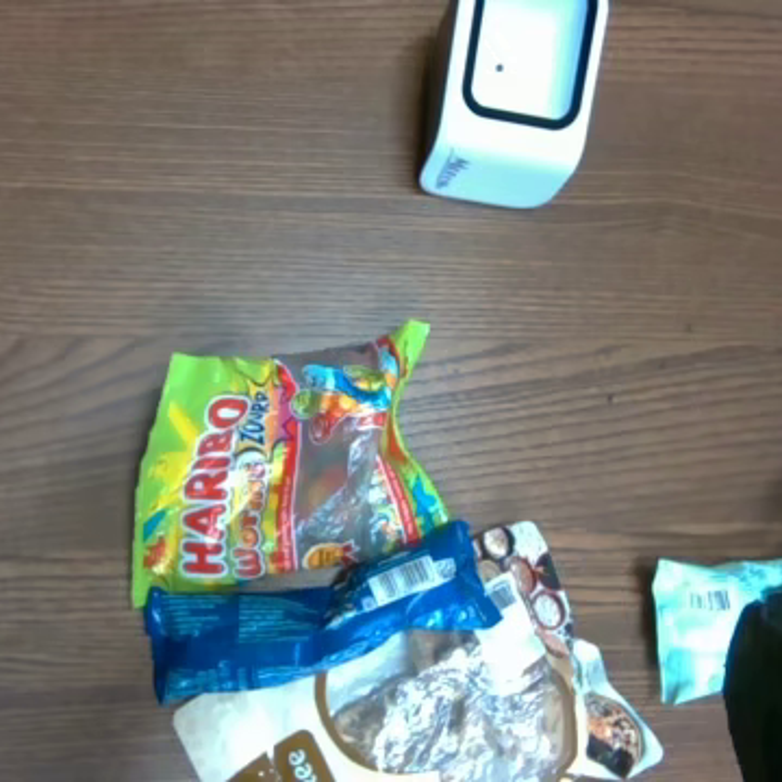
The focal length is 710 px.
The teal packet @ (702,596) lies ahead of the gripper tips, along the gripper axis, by 26.3 centimeters.
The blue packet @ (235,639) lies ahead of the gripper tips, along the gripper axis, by 19.8 centimeters.
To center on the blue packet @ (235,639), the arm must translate left.
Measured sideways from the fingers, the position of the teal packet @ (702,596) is 22.0 centimeters right.
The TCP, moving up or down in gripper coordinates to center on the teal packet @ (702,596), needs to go 23.0 centimeters down.
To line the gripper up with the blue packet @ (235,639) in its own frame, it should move 5.6 centimeters left and 20.1 centimeters down.
